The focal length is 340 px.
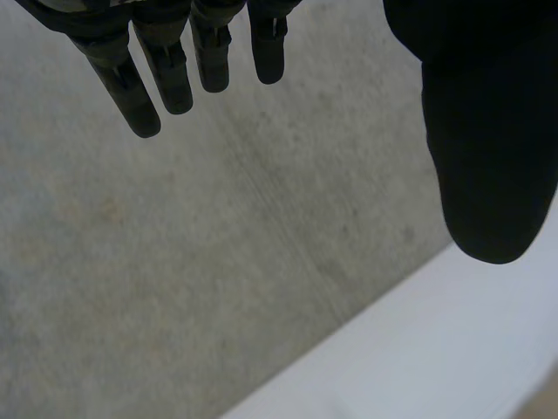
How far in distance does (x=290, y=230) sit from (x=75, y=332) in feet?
1.318

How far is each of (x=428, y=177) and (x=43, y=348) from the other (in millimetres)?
774

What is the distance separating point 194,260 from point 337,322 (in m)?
0.291

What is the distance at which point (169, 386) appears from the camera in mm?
576

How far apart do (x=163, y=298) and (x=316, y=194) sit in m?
0.338

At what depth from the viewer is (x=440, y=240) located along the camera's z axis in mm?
713

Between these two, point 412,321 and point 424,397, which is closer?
point 424,397

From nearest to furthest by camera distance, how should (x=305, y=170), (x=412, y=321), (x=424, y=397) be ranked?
(x=424, y=397), (x=412, y=321), (x=305, y=170)

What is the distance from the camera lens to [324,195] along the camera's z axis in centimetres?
67.0

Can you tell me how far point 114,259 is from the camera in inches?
22.77

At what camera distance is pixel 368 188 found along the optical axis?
0.691 meters

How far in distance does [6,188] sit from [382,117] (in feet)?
2.291

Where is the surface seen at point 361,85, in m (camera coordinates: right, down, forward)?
(0.170, -0.265, 0.711)

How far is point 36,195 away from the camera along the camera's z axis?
1.843ft

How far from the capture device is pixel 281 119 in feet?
2.187

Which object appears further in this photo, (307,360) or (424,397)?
(307,360)

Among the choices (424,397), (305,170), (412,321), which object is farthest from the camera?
(305,170)

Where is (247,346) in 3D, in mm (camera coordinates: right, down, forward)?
(-58, 239, 609)

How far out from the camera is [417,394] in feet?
1.247

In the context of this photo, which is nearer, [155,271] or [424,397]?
[424,397]

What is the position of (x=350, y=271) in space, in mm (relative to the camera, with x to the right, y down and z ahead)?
(136, 116, 665)

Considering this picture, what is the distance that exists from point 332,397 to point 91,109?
604 mm

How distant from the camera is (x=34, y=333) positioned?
0.543m
